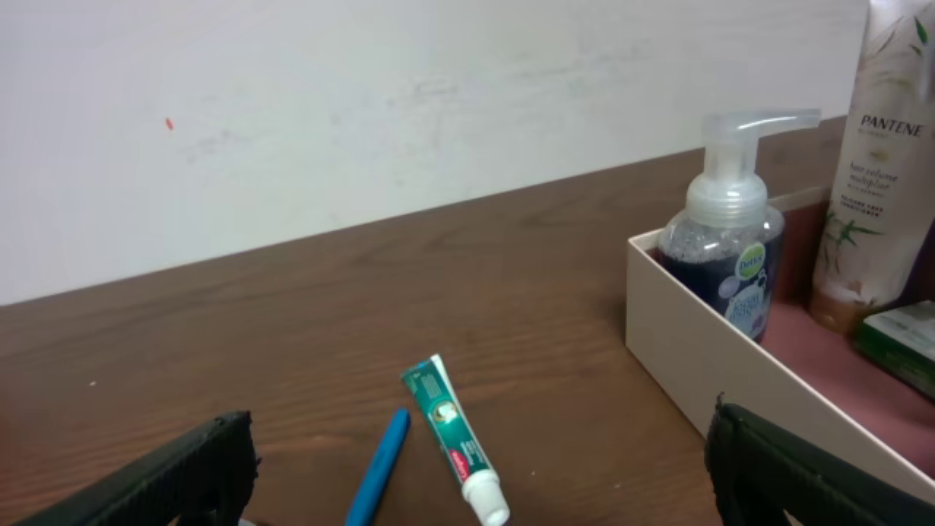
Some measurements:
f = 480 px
Operator: With axes x right, y down, z forward, give the vector in centimetres that goes from the camera to the teal toothpaste tube.
Robot: (-3.1, 8.3, 33.8)
